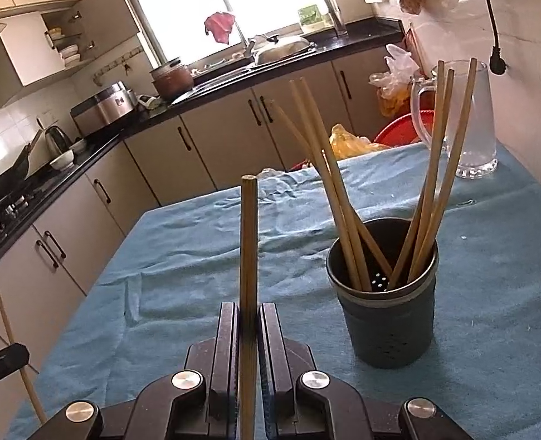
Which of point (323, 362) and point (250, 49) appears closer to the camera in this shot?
point (323, 362)

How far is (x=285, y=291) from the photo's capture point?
37.4 centimetres

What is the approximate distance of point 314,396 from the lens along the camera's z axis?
7.4cm

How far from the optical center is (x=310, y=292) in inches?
14.23

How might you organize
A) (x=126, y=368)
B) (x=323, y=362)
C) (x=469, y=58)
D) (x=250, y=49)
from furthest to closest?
(x=250, y=49) → (x=469, y=58) → (x=126, y=368) → (x=323, y=362)

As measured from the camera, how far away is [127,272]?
524 mm

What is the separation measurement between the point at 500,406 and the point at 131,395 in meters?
0.349

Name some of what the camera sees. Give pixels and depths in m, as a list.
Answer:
- dark holder [383,306]: 0.210 m
- blue-clothed tabletop [527,262]: 0.275 m

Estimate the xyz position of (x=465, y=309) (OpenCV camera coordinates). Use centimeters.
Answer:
(18.1, 8.1, 27.1)

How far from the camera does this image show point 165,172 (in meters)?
1.704

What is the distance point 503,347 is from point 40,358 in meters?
1.230

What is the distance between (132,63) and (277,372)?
225.0 cm

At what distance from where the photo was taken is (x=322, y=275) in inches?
14.82

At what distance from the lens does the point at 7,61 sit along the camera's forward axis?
117.1 centimetres

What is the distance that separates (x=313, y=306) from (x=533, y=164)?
54.7 centimetres

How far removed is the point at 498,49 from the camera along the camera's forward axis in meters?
0.487

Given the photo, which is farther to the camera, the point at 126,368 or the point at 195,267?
the point at 195,267

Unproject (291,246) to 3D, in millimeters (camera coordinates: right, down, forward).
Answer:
(27, 34, 440)
